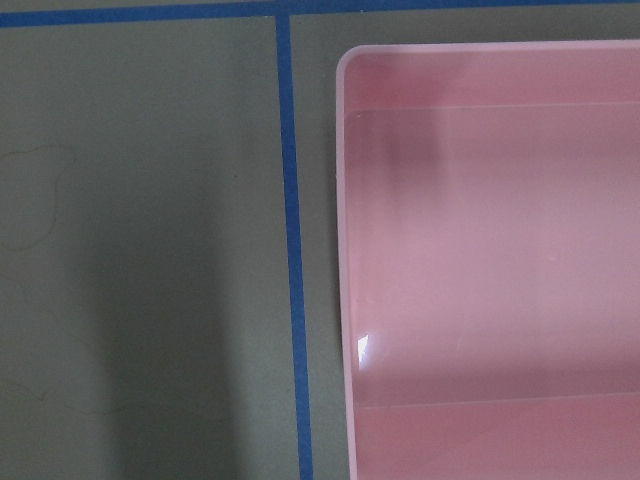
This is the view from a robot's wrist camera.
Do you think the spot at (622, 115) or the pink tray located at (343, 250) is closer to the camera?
I'd say the pink tray located at (343, 250).
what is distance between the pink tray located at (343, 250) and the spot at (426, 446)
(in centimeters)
Best guess: 17.3cm.
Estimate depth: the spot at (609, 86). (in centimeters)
30.2cm or so.
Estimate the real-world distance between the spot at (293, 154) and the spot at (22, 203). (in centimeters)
They're about 19.8cm apart.
